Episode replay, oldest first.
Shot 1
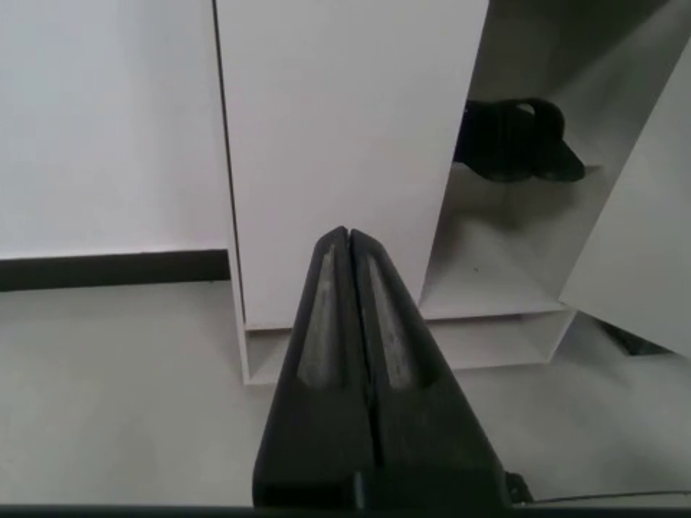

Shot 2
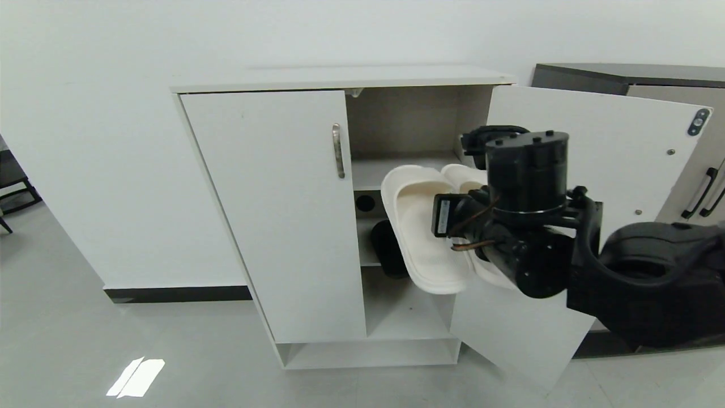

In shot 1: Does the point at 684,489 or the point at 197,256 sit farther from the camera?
the point at 197,256
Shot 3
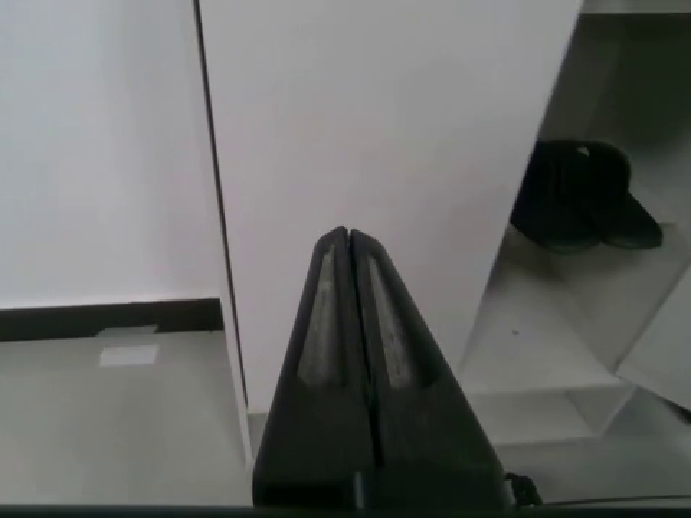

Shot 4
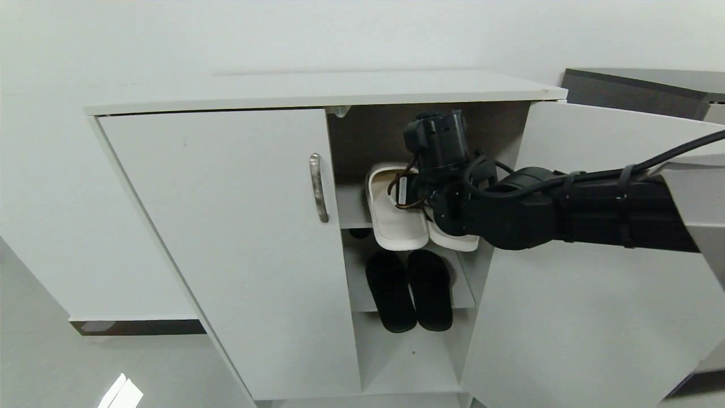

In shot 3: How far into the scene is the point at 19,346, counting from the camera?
85.9 cm
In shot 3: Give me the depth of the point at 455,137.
37.9 cm
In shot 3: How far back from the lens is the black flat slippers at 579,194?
59.4 cm
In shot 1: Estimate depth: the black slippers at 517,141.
72.9 cm
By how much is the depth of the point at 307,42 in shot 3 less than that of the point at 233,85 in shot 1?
16.2 cm
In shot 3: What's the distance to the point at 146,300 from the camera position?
86.4 cm
